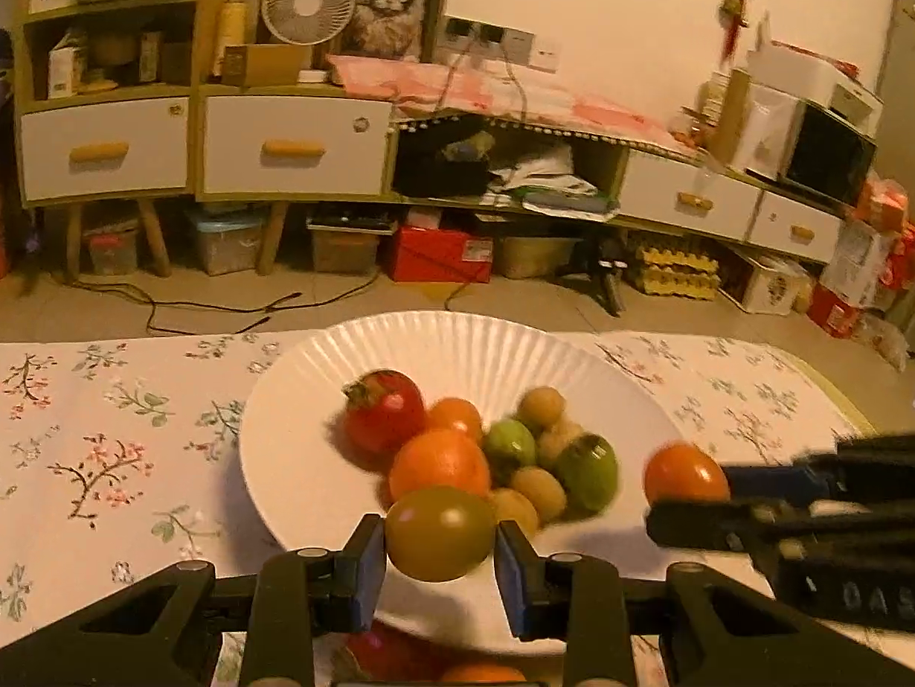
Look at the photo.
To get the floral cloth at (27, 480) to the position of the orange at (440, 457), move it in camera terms 7.9 inches to the right, 0.6 inches up and 0.4 inches forward.
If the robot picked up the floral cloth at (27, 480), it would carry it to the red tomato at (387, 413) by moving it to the right in the frame.
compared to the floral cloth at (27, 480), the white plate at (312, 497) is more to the right in this shot.
